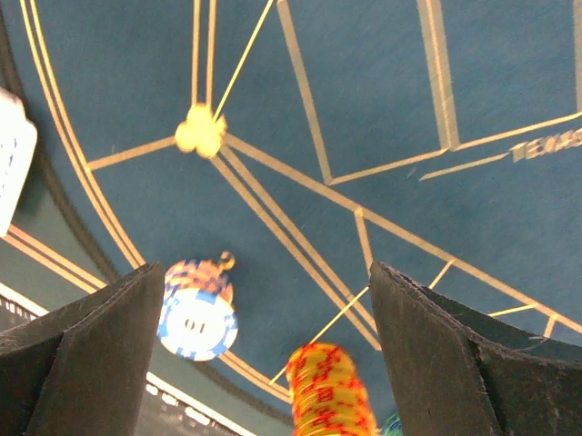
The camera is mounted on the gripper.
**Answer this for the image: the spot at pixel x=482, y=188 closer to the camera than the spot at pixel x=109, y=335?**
No

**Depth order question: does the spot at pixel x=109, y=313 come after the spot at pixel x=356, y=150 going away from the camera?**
No

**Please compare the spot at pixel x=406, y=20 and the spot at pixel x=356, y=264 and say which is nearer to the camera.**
The spot at pixel x=406, y=20

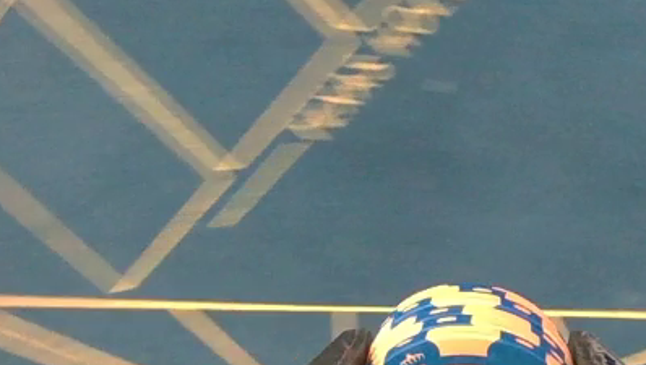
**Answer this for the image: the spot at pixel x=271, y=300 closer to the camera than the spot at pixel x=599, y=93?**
No

